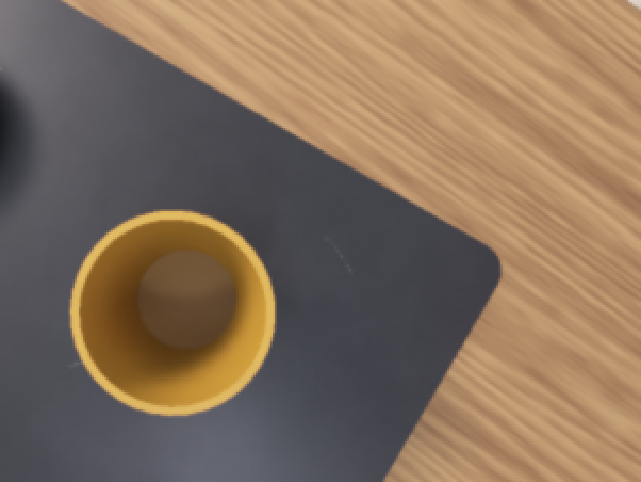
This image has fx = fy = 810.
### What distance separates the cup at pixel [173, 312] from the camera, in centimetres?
Approximately 36 centimetres

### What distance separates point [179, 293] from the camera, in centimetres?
Approximately 37 centimetres

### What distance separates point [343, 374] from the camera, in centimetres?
Approximately 38 centimetres

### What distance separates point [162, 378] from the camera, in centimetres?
Approximately 31 centimetres

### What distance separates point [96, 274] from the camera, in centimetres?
Approximately 29 centimetres

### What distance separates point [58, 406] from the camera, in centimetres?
Approximately 36 centimetres

